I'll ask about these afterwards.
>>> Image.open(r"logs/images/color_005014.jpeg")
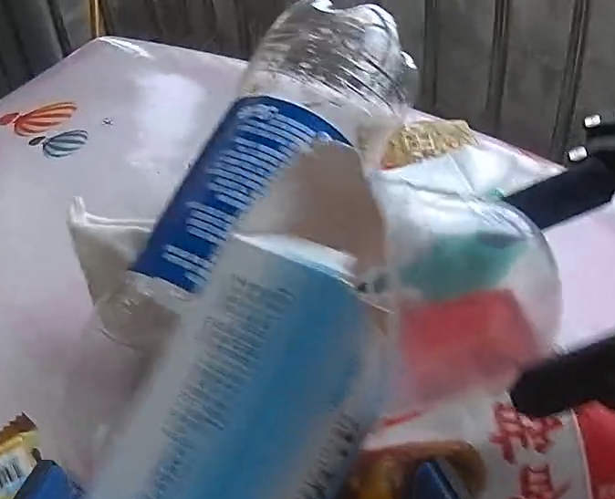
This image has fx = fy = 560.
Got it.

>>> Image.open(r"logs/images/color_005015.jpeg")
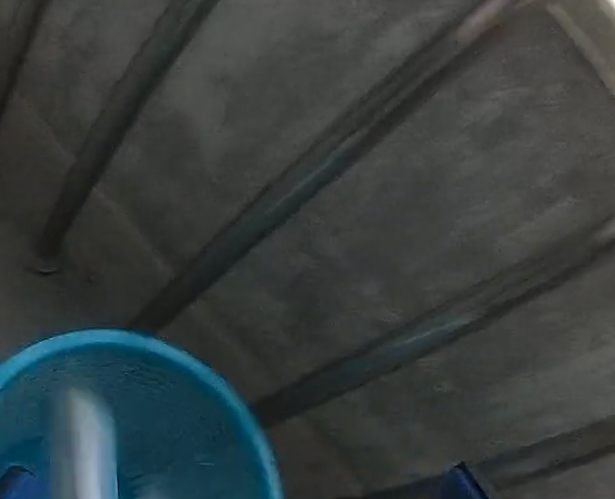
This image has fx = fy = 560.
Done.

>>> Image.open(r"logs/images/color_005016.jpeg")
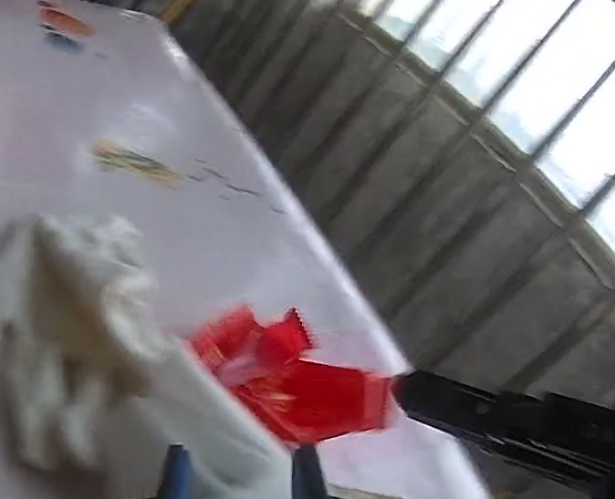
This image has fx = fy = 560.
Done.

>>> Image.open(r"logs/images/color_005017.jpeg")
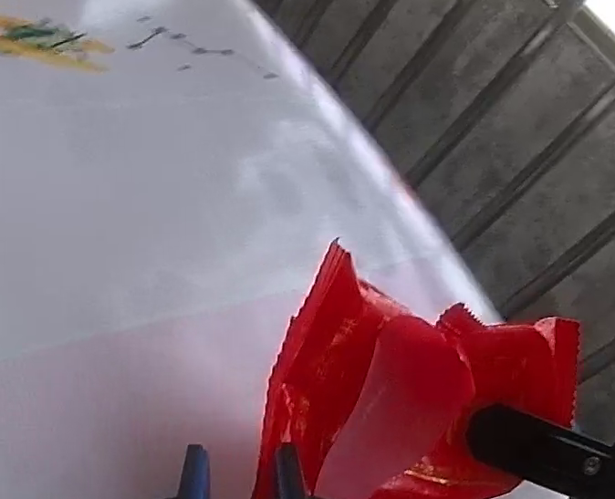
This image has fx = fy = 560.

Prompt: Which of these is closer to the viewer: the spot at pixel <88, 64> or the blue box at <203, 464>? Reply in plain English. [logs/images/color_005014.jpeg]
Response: That would be the blue box at <203, 464>.

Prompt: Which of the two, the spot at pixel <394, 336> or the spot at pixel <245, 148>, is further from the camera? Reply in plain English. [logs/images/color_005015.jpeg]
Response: The spot at pixel <245, 148>, by depth.

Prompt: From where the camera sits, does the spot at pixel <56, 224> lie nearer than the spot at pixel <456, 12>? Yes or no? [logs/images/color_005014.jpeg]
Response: Yes.

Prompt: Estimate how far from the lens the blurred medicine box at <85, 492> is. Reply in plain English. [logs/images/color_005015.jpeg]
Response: I'd estimate 35.5 centimetres.

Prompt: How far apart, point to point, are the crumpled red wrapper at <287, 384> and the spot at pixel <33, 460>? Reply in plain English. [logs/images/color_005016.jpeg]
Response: Estimated: 14.1 centimetres.

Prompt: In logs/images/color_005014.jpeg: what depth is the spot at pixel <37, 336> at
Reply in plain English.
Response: About 26.9 centimetres.

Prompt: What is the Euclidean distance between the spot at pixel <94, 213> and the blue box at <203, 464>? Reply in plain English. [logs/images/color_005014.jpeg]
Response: Close to 27.2 centimetres.

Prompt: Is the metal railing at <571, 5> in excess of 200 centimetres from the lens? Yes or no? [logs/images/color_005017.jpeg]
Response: No.

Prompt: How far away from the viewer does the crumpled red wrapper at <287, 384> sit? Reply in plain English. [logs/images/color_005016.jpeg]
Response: Looks like 28.2 centimetres.

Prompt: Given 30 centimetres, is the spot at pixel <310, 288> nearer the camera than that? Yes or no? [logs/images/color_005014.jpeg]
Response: Yes.

